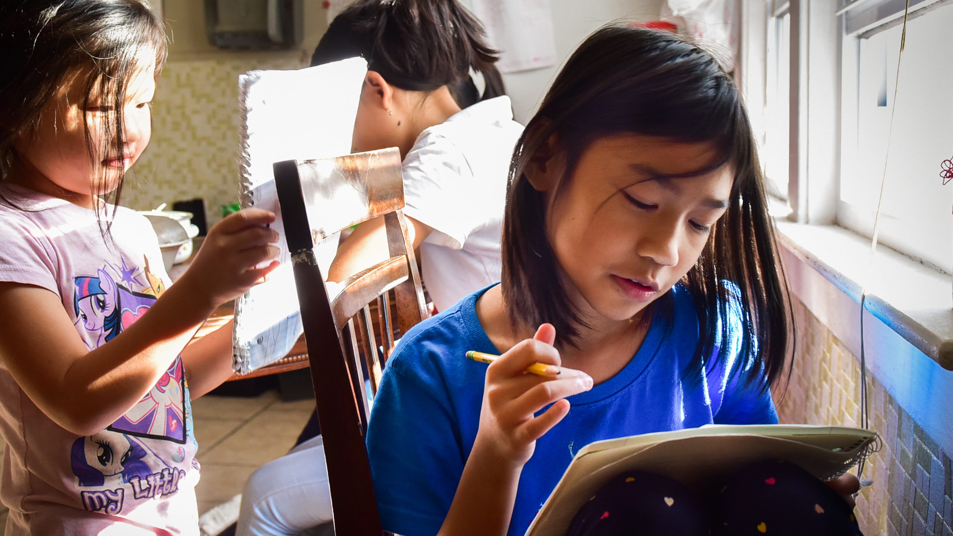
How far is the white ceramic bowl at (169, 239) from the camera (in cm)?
164.9
